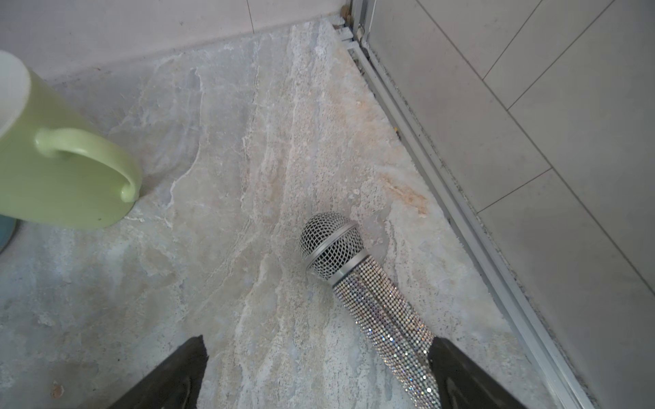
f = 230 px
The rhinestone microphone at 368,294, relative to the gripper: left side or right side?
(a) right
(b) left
a
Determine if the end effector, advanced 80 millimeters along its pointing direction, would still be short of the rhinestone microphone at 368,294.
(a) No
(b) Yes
a
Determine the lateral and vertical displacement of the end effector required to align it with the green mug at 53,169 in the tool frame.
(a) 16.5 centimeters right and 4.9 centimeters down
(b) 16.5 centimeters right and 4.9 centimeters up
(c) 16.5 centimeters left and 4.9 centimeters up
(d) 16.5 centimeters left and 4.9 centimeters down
c
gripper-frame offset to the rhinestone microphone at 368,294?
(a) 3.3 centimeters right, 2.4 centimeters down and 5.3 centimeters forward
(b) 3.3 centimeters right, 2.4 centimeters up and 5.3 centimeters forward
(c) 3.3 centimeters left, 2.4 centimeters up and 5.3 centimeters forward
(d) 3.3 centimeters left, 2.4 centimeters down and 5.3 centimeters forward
a
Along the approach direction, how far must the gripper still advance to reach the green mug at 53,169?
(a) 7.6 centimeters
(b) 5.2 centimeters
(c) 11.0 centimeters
a
